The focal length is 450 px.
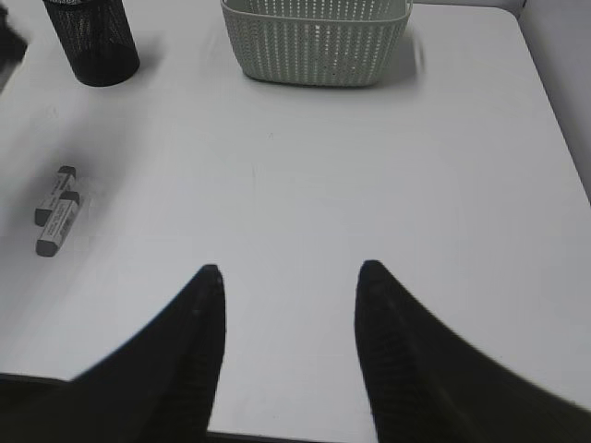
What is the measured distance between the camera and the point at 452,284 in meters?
0.377

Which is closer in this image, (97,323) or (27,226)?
(97,323)

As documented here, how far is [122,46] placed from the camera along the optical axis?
0.519 metres

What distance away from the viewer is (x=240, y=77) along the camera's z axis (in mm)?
545

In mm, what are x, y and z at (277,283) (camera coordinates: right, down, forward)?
(-16, 66, 376)

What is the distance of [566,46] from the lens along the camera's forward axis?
0.540m

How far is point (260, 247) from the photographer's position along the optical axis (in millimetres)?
397

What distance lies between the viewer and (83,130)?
485 mm

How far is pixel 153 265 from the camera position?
15.17 inches

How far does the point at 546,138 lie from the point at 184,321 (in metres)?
0.498

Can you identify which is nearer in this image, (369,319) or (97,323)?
(369,319)

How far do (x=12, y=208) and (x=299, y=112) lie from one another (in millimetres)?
297

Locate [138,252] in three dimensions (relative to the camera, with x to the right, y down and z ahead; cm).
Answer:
(-13.8, 4.1, 39.3)

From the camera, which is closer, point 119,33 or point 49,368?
point 49,368

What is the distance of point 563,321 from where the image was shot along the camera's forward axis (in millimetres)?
358

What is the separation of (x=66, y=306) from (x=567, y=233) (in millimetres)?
431

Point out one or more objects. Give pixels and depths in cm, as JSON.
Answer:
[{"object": "pen holder", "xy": [91, 41], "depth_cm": 49.4}]
